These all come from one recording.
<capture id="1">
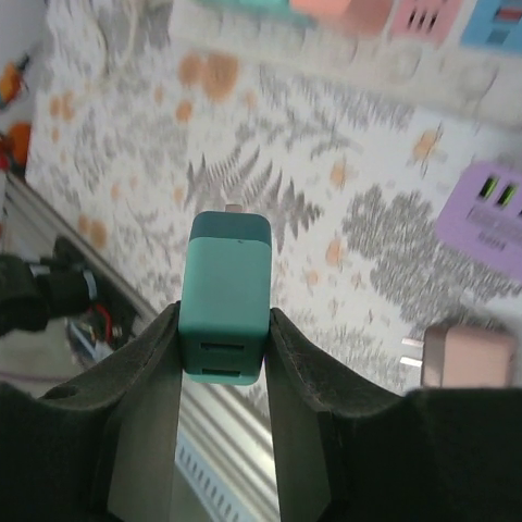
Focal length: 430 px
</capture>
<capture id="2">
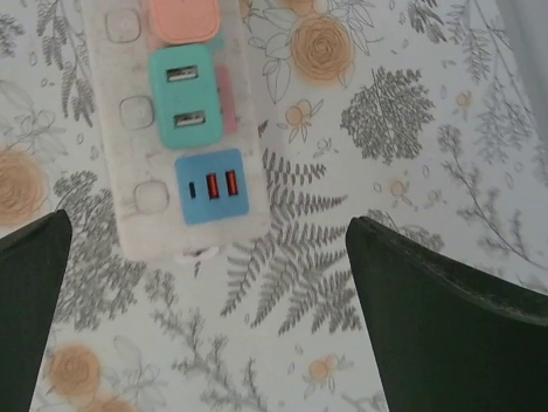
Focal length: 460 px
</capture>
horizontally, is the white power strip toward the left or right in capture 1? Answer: Right.
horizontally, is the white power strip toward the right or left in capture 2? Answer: Left.
